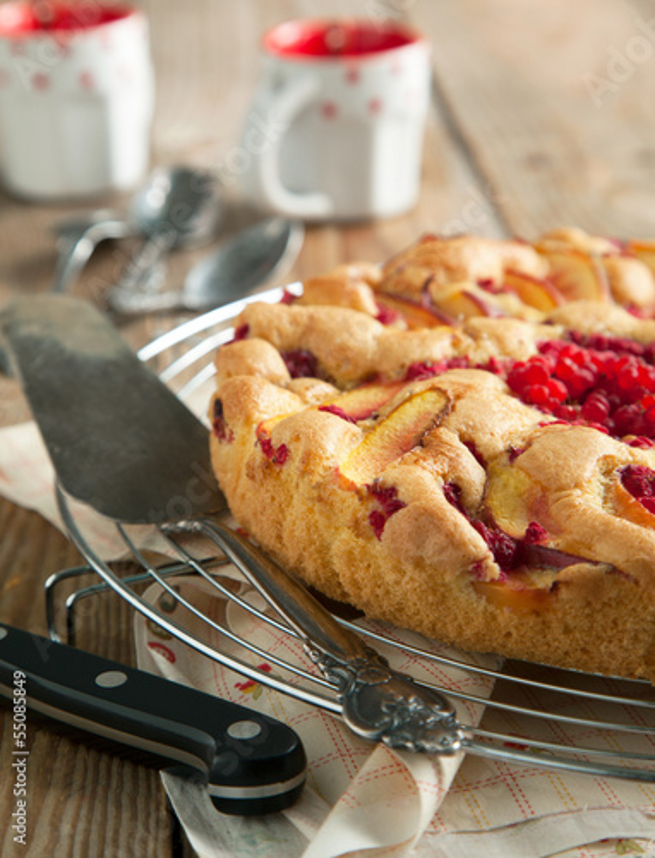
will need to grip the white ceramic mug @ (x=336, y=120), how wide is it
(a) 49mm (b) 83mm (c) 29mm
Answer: b
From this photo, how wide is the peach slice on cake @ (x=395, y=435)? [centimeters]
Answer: 1.3cm
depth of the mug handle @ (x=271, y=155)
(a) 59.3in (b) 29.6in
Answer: b
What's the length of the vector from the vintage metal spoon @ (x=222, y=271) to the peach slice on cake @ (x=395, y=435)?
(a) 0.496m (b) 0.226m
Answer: b
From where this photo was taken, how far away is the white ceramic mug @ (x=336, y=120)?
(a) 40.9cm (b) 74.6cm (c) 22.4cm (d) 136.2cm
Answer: b
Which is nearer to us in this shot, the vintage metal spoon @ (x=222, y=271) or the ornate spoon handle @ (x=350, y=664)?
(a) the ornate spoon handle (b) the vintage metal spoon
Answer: a
